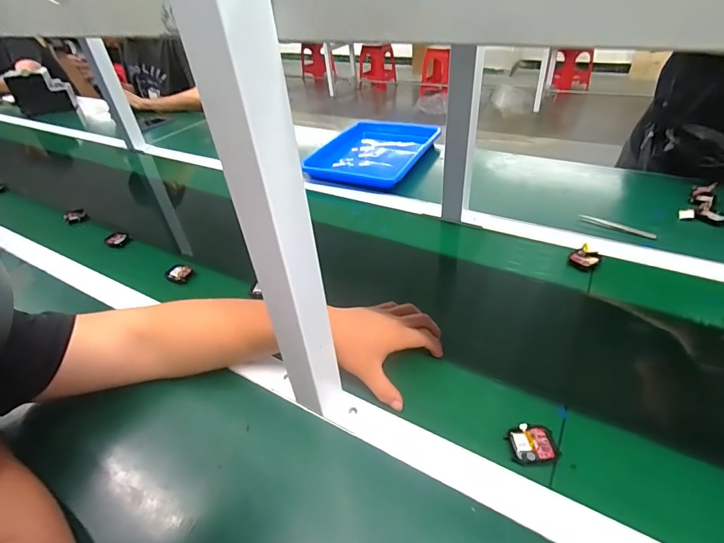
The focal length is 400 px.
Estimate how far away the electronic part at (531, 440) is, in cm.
40.0
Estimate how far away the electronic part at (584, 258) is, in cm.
61.2
